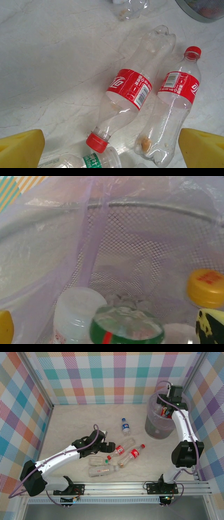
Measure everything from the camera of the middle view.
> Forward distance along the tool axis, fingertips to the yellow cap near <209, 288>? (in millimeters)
Close to 45 millimeters.
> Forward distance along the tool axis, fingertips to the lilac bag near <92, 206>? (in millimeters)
Close to 64 millimeters.
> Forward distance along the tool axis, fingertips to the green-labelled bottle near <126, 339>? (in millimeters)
Close to 37 millimeters.
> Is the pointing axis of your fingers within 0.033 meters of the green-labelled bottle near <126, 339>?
no
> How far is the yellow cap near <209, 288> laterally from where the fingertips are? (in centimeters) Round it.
7 centimeters to the right or so.
